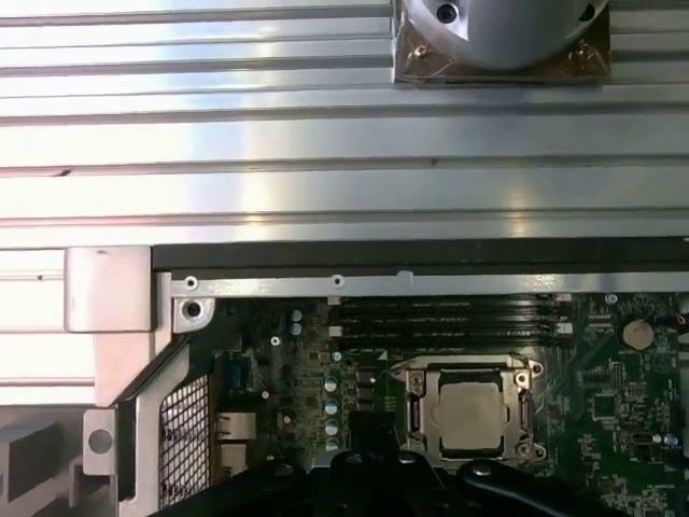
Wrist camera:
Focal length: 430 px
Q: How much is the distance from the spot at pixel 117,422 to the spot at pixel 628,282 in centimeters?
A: roughly 18.9 cm
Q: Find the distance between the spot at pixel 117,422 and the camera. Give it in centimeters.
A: Close to 15.9 cm.
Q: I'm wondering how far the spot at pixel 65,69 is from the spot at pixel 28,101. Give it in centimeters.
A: About 3.8 cm, straight-line.
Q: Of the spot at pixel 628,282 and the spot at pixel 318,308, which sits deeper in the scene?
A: The spot at pixel 318,308 is the more distant one.
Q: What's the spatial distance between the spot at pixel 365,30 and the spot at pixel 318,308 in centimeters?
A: They're about 21.6 cm apart.
